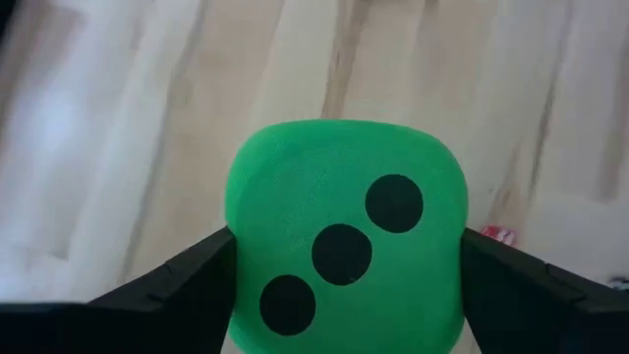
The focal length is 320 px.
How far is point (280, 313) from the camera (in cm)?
8.9
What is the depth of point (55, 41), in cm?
21.8
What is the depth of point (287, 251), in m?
0.090
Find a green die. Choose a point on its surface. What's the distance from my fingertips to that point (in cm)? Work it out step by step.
Where the fingertips would meet: pixel (346, 235), depth: about 11.0 cm
Green die: pixel (346, 207), depth: about 9.1 cm
Ahead = object depth - fingertip depth = 9.1 - 11.0 = -1.9 cm
Right of the fingertips: about -0.2 cm
Down from the fingertips: about -1.1 cm
Distance = sqrt(ahead^2 + right^2 + down^2) = sqrt((-1.9)^2 + (-0.2)^2 + (-1.1)^2) = 2.2 cm
